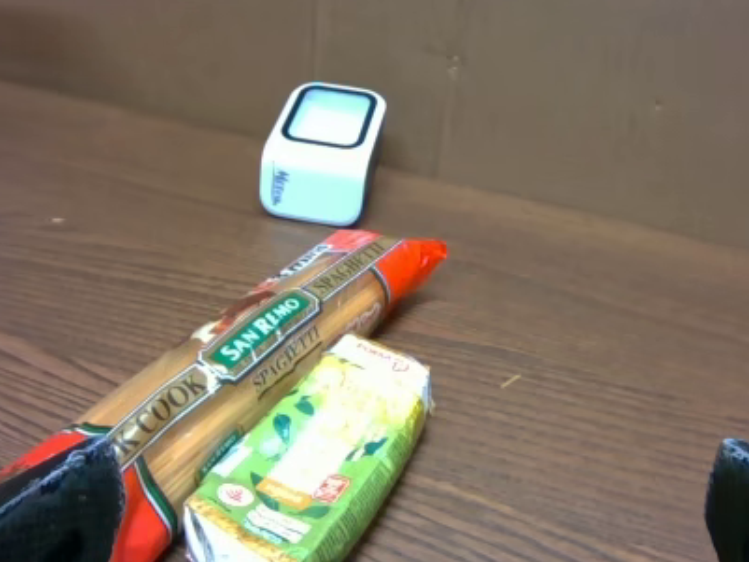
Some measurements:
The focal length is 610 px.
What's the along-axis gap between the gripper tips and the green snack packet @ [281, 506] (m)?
0.11 m
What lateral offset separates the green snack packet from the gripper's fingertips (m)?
Left by 0.05 m
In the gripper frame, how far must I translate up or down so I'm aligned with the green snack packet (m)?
Down by 0.12 m
